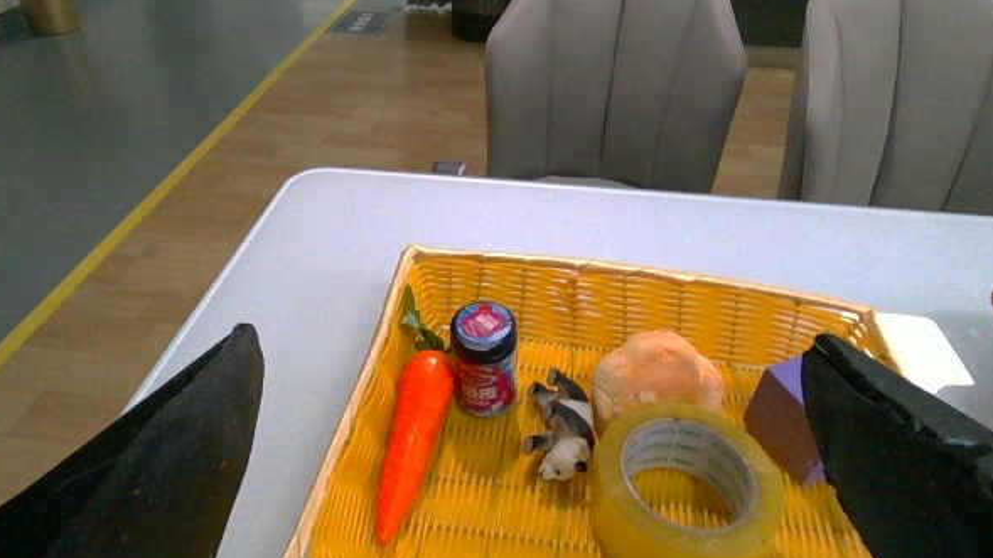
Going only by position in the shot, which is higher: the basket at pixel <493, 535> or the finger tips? The finger tips.
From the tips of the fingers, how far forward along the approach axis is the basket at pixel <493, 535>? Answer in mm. 184 millimeters.
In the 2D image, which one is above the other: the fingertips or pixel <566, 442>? The fingertips.
